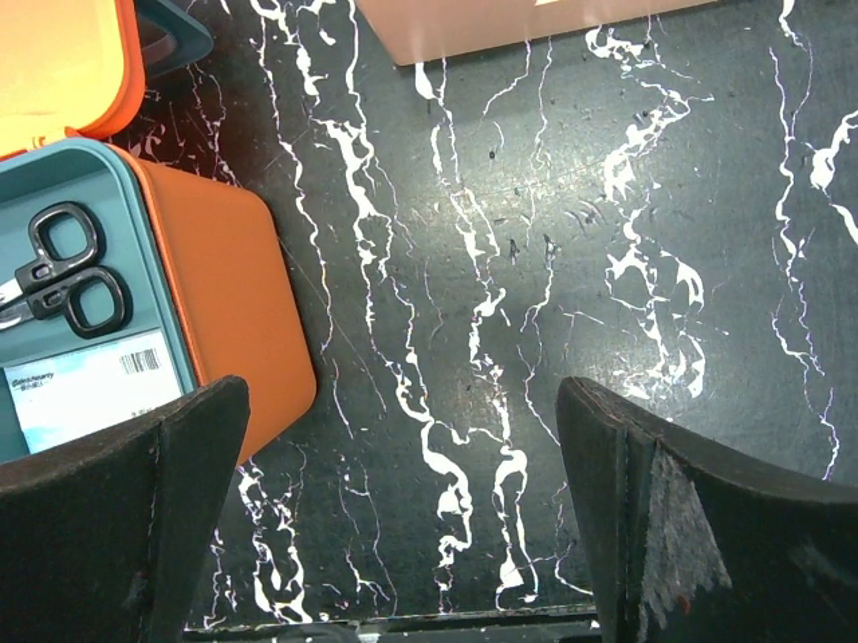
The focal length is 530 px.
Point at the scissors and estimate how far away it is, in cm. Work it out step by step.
Pixel: (46, 288)
Edge pixels: (65, 202), (65, 318)
Size in pixels = 318 - 202 = 116 px
True size ≈ 5.2 cm
Depth = focal length * true size / size in pixels = 530 * 5.2 / 116 = 23.8 cm
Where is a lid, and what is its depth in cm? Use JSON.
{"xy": [73, 77], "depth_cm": 24.7}
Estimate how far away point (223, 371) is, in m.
0.235
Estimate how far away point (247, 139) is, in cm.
33.1
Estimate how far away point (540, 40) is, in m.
0.295
